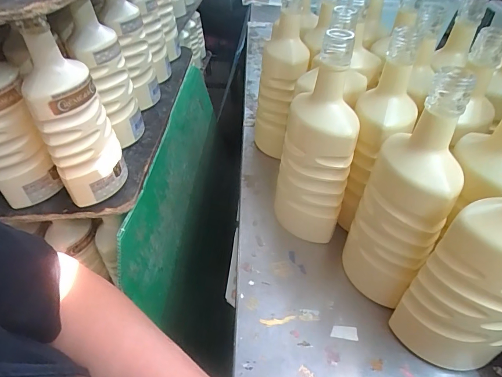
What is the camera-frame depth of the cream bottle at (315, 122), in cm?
40.8
